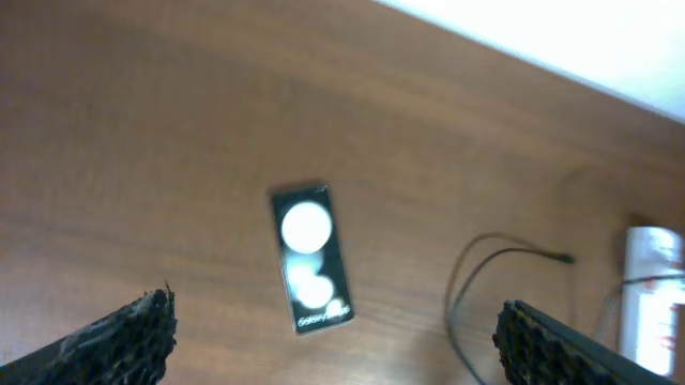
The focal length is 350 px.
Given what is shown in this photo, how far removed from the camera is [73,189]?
14.06 inches

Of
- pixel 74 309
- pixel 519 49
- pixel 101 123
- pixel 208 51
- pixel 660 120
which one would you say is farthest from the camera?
pixel 660 120

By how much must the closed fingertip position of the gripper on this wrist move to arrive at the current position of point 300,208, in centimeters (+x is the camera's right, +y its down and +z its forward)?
(-5.0, -1.6, 31.4)

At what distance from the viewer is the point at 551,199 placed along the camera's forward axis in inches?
19.88

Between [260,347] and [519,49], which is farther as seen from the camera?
[519,49]

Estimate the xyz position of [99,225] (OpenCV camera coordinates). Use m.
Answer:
(-0.255, 0.034, 0.359)

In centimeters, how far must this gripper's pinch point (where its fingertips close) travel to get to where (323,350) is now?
33.9

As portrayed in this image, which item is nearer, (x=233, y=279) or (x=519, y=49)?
(x=233, y=279)

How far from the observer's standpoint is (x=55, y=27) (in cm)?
37.1

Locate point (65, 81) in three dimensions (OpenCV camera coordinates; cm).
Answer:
(-29.6, -11.9, 36.7)

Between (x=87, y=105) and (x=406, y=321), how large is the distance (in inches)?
17.24

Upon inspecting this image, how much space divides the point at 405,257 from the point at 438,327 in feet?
0.324

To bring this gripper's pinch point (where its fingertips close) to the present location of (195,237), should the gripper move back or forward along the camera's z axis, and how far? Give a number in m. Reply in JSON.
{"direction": "forward", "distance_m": 0.286}

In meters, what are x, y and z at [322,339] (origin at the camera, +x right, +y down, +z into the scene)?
(-0.024, 0.169, 0.401)

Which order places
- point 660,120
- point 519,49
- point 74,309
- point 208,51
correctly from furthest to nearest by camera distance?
point 660,120, point 519,49, point 208,51, point 74,309

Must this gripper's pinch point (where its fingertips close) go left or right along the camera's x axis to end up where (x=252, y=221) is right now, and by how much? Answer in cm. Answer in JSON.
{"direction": "left", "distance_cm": 10.3}

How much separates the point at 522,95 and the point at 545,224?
19.2 centimetres

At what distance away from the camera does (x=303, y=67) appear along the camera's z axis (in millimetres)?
435

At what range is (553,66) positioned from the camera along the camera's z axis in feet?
1.739

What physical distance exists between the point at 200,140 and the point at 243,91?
0.255 feet

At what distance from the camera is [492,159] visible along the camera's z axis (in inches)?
19.20

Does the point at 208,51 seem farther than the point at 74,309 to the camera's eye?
Yes

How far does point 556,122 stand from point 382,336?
0.407 meters

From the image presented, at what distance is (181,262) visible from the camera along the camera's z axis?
1.227 feet

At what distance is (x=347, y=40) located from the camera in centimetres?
45.5

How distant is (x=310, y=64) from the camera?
43.8 cm

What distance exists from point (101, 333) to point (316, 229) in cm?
34.1
